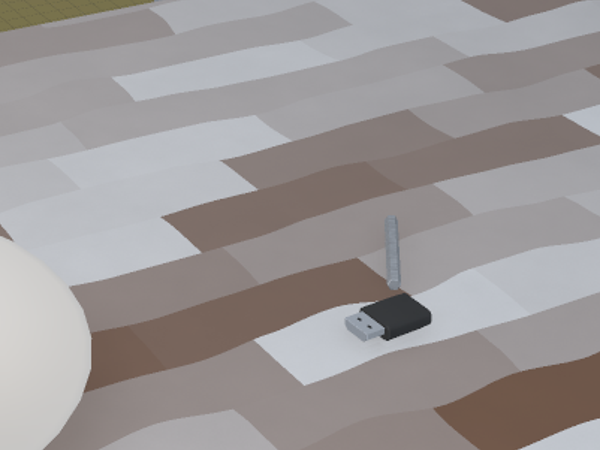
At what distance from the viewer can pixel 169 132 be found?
812 mm

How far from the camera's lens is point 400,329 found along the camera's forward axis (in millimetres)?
669

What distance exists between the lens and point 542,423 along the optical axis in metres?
0.629

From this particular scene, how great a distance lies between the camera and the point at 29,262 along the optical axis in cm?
66.3

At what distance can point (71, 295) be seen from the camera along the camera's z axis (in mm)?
643
